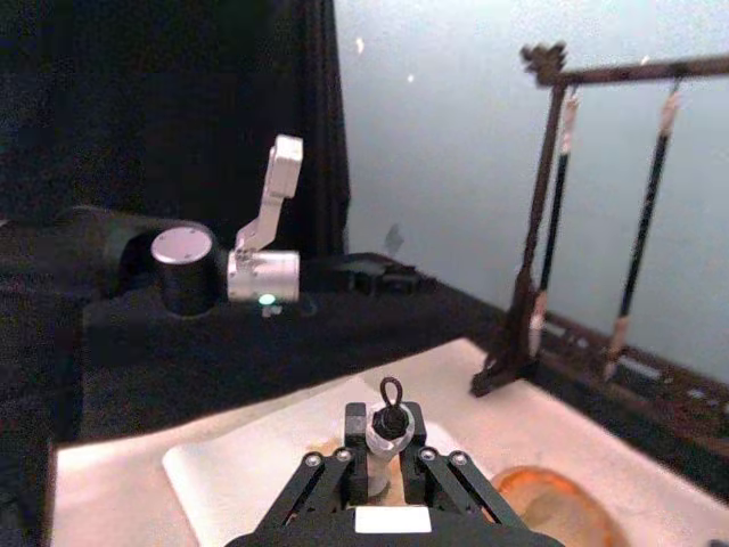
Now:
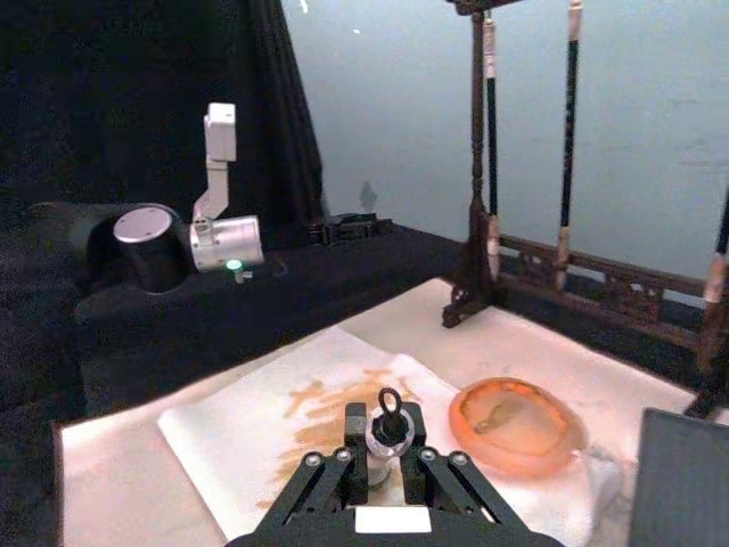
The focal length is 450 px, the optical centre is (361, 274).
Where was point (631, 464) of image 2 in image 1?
out of view
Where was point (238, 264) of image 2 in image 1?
[271, 300]
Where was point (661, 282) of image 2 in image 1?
[725, 393]
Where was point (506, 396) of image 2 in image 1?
[544, 489]
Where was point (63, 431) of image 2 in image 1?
[59, 453]
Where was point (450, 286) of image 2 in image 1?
[482, 353]
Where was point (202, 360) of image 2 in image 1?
[214, 392]
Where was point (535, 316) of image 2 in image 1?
[569, 398]
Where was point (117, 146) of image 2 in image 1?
[155, 153]
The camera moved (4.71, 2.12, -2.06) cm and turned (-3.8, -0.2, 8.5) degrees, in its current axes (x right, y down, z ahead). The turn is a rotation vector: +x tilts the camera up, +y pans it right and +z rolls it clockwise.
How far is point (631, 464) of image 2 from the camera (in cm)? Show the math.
Match in image 1: out of view, so can't triangulate
Depth ≈ 33.8 cm
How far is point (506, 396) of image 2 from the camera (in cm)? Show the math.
Match in image 1: (544, 489)
Lens distortion: small
With the camera's turn undone = (544, 489) rotated by (3.8, 0.2, -8.5) degrees = (568, 425)
Shift in x = 568 - 506 = 62 px
Pixels from centre = 568 - 361 = 207 px
Depth = (focal length * move right - pixels from centre * move ahead) / shift = (450 * 4.71 - 207 * (-2.06)) / 62 = (2119.5 - (-426.42)) / 62 = 2545.92 / 62 = 41.1 cm
